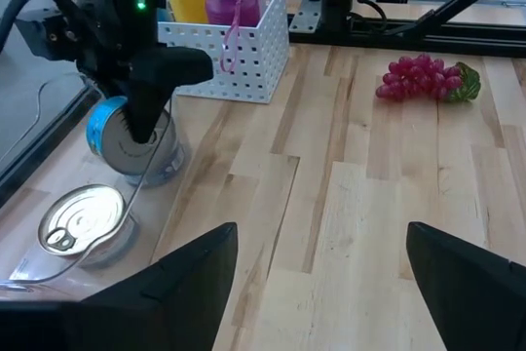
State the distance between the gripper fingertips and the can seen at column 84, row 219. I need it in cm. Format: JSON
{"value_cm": 32.1}
